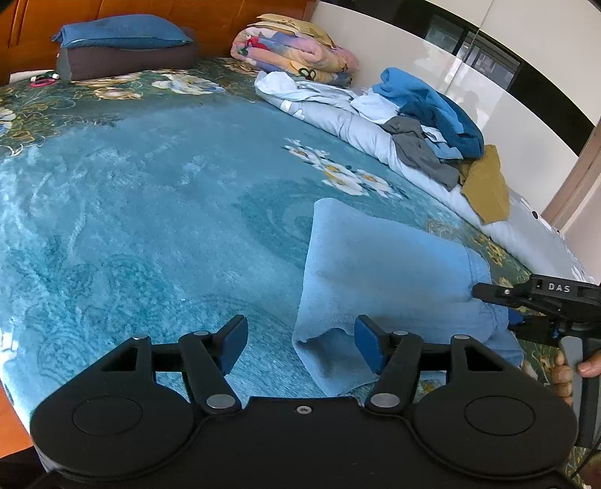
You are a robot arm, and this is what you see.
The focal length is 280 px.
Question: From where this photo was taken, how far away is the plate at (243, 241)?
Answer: I can't spot any plate.

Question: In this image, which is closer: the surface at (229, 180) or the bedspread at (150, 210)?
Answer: The bedspread at (150, 210) sits closer.

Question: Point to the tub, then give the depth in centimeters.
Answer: I don't see the tub anywhere in the frame.

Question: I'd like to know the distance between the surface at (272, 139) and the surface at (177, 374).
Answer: It's about 43 cm.

